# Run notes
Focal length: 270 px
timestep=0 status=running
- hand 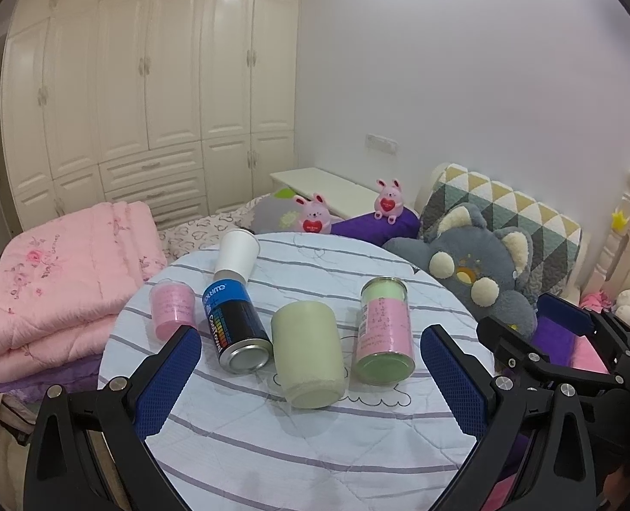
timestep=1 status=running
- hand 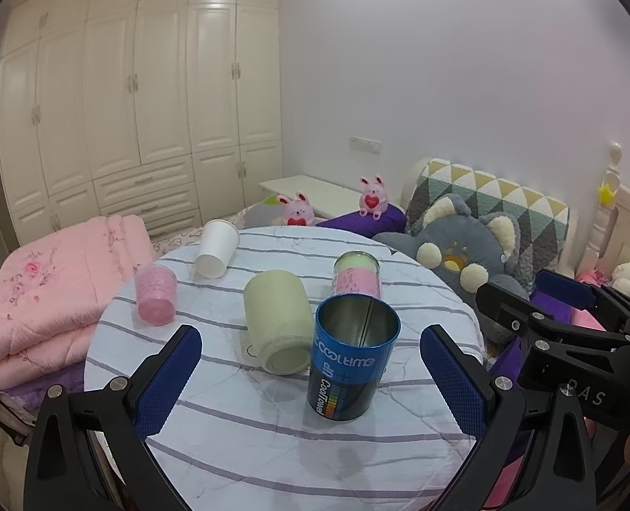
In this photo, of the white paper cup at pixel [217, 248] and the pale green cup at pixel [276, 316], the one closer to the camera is the pale green cup.
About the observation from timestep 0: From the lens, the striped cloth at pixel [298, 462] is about 19.5 centimeters away.
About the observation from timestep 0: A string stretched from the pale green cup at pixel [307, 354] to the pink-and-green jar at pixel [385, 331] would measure 8.7 centimeters.
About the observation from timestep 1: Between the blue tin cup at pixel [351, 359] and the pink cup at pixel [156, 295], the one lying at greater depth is the pink cup.
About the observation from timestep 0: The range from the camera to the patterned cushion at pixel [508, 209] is 76.8 centimeters.
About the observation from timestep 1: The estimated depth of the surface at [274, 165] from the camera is 216.4 centimeters.
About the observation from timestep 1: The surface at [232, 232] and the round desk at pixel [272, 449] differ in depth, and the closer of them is the round desk at pixel [272, 449].
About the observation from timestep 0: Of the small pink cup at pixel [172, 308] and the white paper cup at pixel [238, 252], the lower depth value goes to the small pink cup.
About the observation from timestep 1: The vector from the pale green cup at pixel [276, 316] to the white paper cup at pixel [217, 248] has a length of 19.8 centimeters.
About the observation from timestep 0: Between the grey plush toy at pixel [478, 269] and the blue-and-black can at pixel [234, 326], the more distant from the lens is the grey plush toy.
